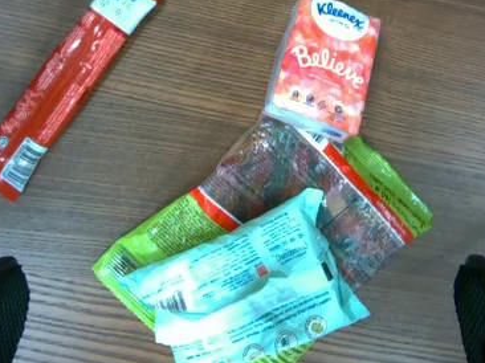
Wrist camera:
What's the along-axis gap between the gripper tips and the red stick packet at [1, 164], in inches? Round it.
Around 6in forward.

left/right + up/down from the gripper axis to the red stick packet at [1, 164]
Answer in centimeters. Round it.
It's 14cm left and 6cm down in the gripper's frame.

